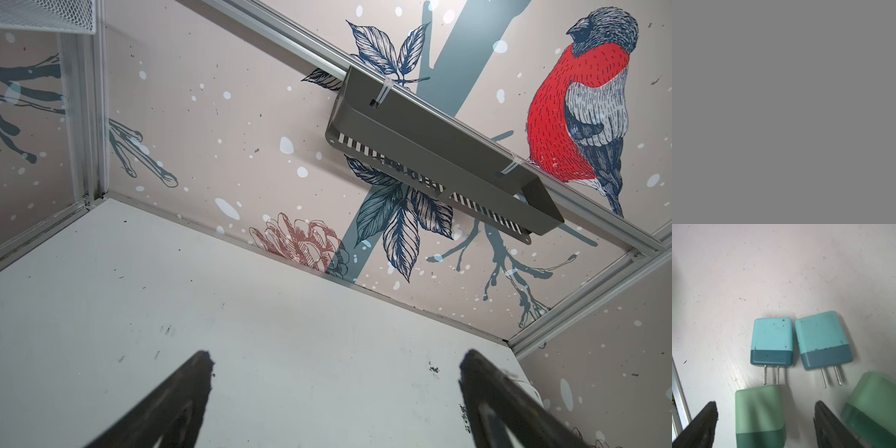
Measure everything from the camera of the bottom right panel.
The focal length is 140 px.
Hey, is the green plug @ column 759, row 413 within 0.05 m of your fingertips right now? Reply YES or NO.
YES
